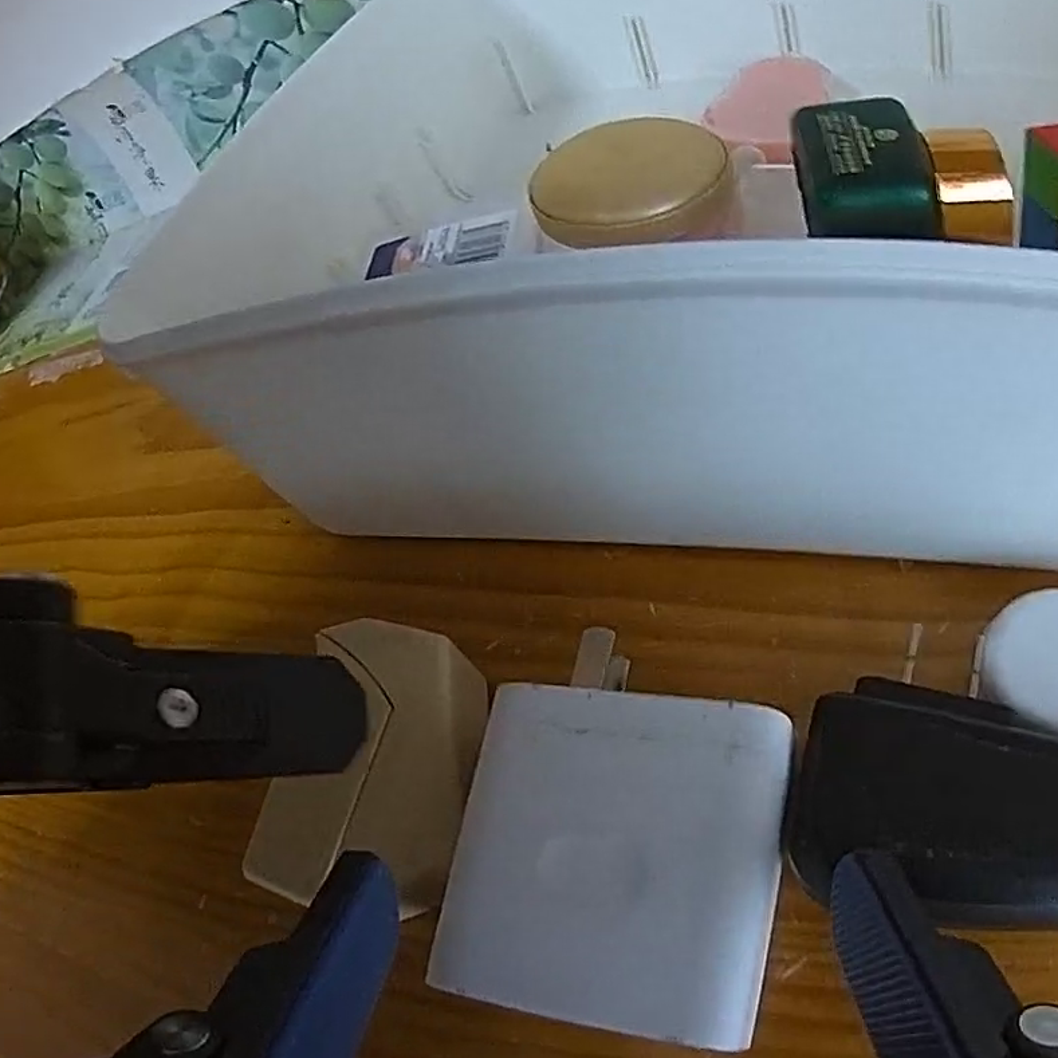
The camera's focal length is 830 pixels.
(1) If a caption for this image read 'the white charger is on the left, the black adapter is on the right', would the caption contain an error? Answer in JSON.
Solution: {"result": "no"}
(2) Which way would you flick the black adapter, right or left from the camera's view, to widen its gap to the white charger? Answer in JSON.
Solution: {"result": "right"}
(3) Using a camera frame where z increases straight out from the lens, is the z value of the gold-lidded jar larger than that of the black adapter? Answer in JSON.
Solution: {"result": "yes"}
